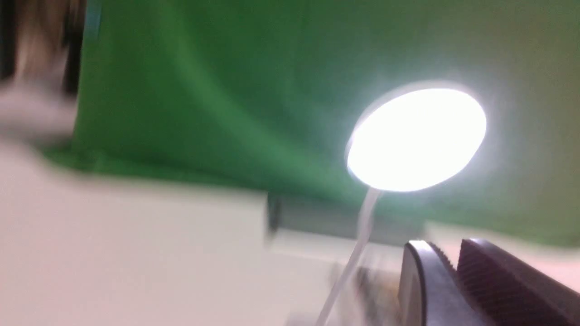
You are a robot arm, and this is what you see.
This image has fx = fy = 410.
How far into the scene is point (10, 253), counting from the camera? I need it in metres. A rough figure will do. 0.46 metres
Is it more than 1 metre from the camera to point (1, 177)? no
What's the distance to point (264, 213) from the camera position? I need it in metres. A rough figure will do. 0.62 metres
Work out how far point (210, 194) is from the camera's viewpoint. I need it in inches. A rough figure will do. 25 inches
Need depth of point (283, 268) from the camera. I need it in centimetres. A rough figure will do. 53 centimetres
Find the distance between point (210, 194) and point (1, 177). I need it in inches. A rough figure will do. 11 inches
